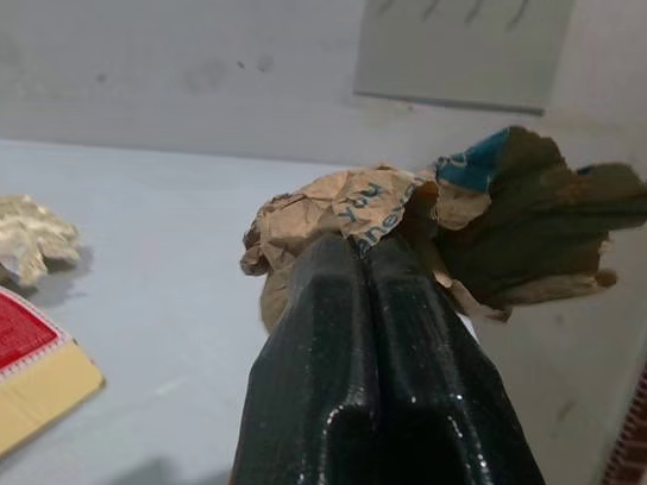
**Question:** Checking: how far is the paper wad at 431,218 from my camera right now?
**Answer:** Approx. 4.4 inches

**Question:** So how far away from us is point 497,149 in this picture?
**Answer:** Approx. 3.9 inches

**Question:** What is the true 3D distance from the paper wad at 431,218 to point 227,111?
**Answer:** Approx. 31.6 inches

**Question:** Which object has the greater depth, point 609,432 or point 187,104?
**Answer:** Point 609,432

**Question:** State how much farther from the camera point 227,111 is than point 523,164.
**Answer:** Approx. 29.5 inches

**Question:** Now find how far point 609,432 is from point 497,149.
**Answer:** Approx. 44.3 inches

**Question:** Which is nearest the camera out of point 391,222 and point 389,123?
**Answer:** Point 391,222

